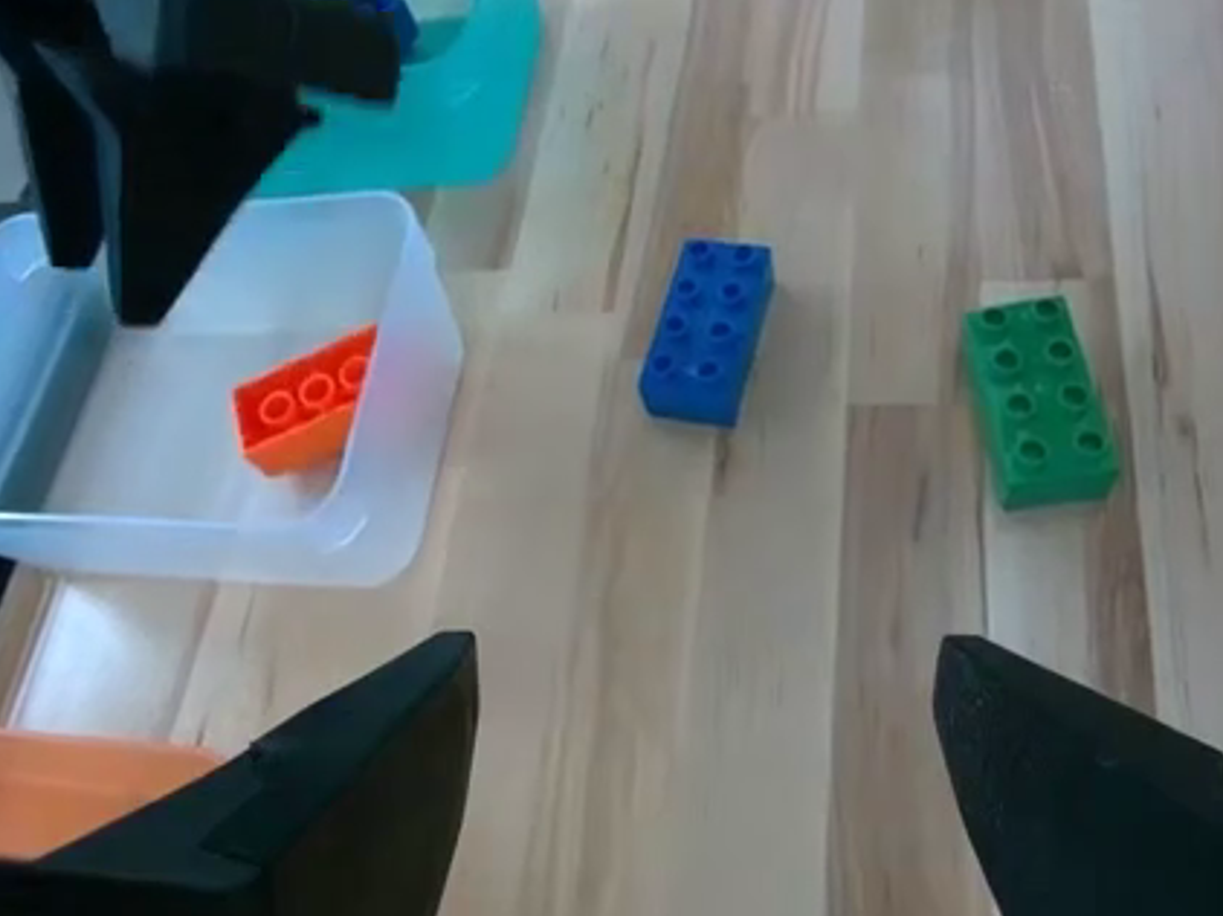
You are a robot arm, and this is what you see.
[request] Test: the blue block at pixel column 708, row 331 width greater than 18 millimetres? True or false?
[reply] true
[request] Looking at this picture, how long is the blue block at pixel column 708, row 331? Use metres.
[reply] 0.066 metres
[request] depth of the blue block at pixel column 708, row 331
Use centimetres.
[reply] 31.2 centimetres
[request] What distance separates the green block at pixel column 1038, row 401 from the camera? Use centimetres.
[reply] 27.9 centimetres
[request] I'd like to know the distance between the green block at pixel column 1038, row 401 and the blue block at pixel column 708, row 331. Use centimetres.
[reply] 10.5 centimetres
